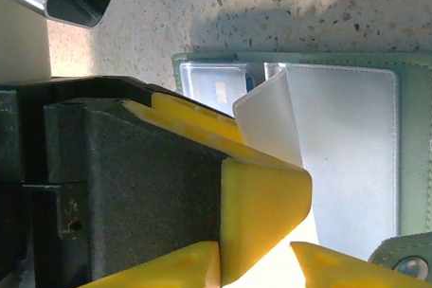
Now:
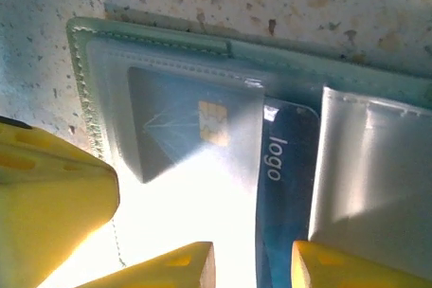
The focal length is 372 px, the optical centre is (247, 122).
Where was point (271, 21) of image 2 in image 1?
[249, 39]
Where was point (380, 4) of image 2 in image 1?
[281, 23]
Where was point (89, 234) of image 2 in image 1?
moved
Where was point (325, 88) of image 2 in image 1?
[265, 62]
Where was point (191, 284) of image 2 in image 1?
on the gripper
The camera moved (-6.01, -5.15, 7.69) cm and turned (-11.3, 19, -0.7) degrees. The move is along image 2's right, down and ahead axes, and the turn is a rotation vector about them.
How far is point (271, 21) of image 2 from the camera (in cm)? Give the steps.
Same point in image 1: (249, 39)
Lens distortion: small
With the camera's turn undone = (249, 39) rotated by (11.3, -19, 0.7) degrees = (118, -52)
Shift in x = 118 − 271 = -153 px
Pixels from centre = 118 − 247 = -129 px
Depth = (focal length × move right − pixels from centre × move ahead) / shift = (372 × (-6.01) − (-129) × 7.69) / (-153) = (-2235.72 − (-992.01)) / (-153) = -1243.71 / (-153) = 8.1 cm
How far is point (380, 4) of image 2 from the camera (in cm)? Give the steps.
Same point in image 1: (281, 23)
Lens distortion: small
With the camera's turn undone = (281, 23) rotated by (11.3, -19, 0.7) degrees = (155, -66)
Shift in x = 155 − 380 = -225 px
Pixels from centre = 155 − 247 = -92 px
Depth = (focal length × move right − pixels from centre × move ahead) / shift = (372 × (-6.01) − (-92) × 7.69) / (-225) = (-2235.72 − (-707.48)) / (-225) = -1528.24 / (-225) = 6.8 cm
